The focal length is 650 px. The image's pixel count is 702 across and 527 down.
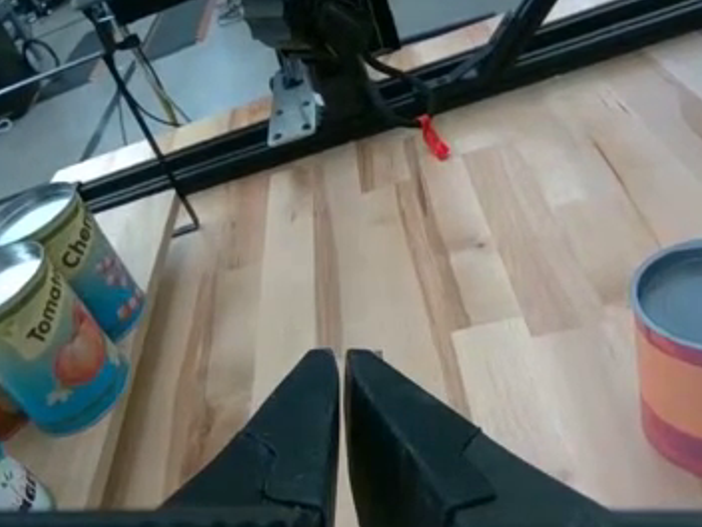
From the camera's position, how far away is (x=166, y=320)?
1.667ft

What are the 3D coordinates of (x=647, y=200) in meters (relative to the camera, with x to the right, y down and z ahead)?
(0.194, -0.042, 0.450)

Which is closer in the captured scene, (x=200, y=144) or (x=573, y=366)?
(x=573, y=366)

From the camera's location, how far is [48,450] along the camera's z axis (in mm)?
362

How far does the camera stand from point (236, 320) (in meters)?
0.482

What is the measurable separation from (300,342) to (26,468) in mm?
188

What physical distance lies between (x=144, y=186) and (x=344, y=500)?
435 millimetres

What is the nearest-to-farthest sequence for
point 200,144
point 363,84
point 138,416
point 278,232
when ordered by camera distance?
1. point 138,416
2. point 278,232
3. point 363,84
4. point 200,144

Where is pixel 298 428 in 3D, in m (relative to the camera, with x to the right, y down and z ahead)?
(-0.006, 0.019, 0.075)

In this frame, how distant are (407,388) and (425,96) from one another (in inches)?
22.12

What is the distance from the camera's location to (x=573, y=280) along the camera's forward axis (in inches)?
16.30

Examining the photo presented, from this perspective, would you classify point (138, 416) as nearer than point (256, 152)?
Yes

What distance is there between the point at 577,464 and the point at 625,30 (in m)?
0.430

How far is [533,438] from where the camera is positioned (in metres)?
0.339

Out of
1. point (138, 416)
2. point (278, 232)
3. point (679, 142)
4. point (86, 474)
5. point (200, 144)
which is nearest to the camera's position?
point (86, 474)

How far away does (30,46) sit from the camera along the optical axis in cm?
440.9

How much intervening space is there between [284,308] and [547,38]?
0.374 meters

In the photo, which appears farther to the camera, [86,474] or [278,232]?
[278,232]

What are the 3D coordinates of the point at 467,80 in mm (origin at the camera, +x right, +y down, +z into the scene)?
(106, -168, 611)

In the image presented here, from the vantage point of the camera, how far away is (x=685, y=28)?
0.595 metres

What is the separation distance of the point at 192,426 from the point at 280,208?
0.773ft

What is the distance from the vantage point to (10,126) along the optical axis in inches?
153.02

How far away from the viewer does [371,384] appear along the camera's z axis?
90mm
